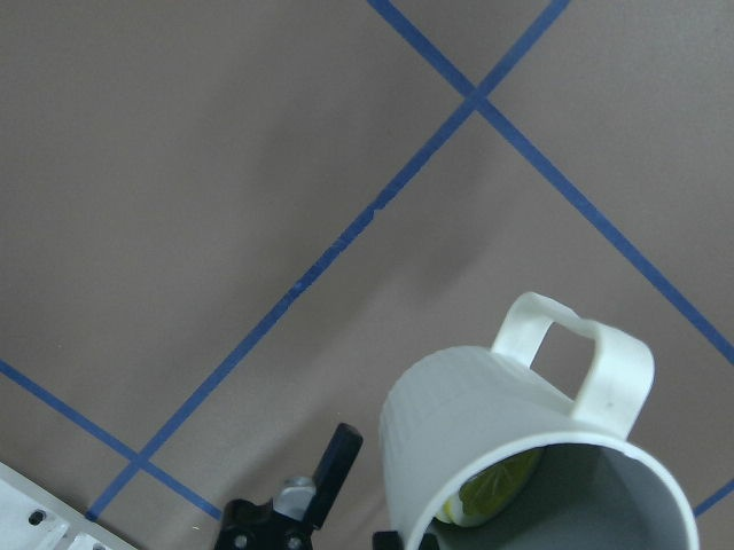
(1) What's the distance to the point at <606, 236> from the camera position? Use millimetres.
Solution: Approx. 390 millimeters.
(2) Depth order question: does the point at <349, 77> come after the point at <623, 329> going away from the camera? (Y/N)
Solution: N.
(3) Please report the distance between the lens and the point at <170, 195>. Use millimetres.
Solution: Approx. 380 millimeters.
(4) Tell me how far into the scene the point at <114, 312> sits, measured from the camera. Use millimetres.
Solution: Approx. 405 millimeters.
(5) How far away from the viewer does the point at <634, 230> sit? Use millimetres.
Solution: Approx. 388 millimeters.
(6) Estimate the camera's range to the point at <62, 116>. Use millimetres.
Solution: Approx. 363 millimeters.
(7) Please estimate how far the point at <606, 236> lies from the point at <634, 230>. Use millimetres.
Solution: Approx. 21 millimeters.
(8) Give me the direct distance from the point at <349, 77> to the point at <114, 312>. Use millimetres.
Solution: Approx. 246 millimeters.
